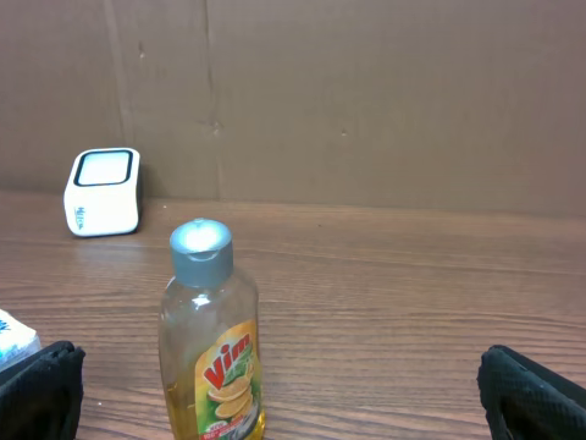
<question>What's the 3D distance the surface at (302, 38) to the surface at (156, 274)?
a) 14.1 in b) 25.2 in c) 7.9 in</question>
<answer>a</answer>
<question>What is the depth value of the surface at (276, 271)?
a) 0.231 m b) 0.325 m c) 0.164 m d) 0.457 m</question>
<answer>d</answer>
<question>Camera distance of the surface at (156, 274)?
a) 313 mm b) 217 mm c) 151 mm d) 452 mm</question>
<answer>d</answer>
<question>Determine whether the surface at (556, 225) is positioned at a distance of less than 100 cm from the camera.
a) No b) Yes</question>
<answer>b</answer>
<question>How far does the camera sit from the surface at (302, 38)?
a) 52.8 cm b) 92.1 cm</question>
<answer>a</answer>
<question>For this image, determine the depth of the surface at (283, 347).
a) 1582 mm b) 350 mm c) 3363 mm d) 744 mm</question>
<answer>b</answer>
